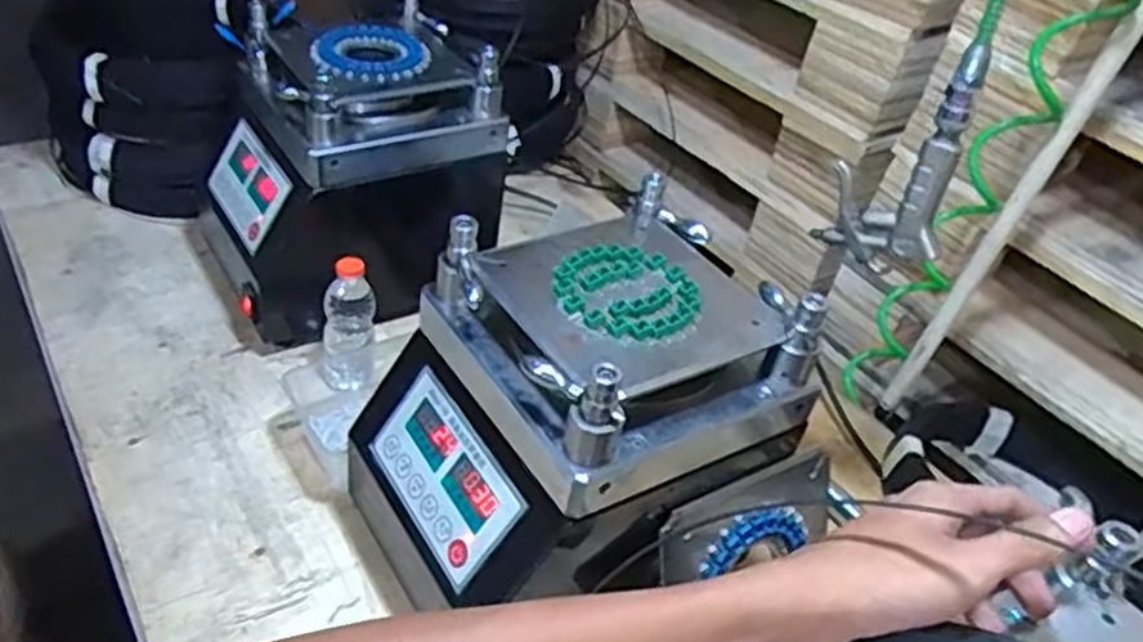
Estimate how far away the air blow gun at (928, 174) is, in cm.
64.0
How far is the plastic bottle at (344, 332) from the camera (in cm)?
86.1
